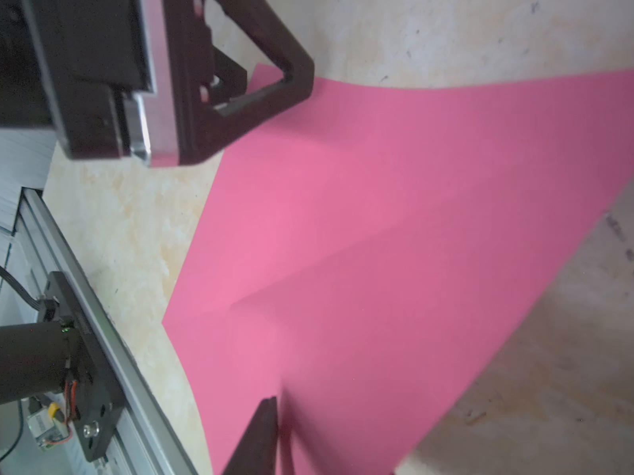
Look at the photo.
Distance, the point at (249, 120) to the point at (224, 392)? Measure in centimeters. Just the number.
14.5

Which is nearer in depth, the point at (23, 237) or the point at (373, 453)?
point at (373, 453)

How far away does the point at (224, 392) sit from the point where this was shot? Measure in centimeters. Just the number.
15.7

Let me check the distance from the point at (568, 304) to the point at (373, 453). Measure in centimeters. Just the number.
9.0

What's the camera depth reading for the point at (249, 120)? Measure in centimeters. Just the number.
10.7

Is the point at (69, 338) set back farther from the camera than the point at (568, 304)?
yes

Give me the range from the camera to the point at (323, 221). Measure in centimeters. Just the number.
13.3

